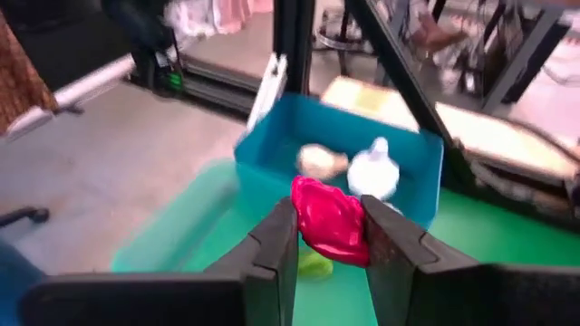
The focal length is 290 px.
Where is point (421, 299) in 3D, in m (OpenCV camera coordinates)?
(0.023, 0.024, 0.052)

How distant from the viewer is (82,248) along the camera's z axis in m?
1.086

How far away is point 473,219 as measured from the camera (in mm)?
317

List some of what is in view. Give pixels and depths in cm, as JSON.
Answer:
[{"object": "green chili", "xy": [312, 265], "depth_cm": 24.5}, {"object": "small red chili", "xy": [330, 223], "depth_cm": 9.3}]

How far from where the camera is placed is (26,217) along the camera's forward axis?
1.161m

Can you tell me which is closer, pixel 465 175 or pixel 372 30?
pixel 372 30

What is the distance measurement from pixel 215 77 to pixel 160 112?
1417 millimetres

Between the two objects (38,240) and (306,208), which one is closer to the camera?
(306,208)

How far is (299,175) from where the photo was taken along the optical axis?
335 millimetres

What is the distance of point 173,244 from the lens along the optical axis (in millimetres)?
240

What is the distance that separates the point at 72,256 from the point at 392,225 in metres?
1.324

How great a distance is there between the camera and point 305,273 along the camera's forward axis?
0.827 feet

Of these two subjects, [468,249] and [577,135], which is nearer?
[468,249]

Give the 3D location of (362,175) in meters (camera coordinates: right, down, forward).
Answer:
(0.074, 0.013, 0.301)

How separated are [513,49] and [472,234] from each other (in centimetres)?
172.2

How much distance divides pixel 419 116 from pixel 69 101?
2020 millimetres

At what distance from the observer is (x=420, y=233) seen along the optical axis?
0.074 meters

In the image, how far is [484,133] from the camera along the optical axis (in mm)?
425
